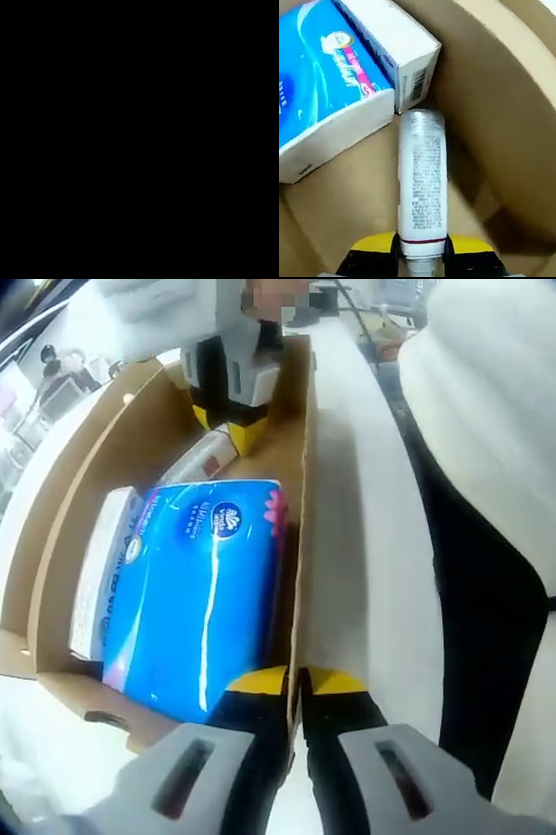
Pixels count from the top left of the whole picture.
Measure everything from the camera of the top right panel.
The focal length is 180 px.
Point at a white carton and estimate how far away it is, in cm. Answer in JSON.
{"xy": [387, 36], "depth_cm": 8.0}
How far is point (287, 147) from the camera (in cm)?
7.2
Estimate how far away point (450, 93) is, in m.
0.112
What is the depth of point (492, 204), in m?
0.133
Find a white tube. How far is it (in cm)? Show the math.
Location: (420, 176)
Edge pixels: (399, 197), (447, 197)
Apparent span = 447 - 399 = 48 px
True span ≈ 2.8 cm
Depth = focal length * true span / apparent span = 180 * 2.8 / 48 = 10.5 cm
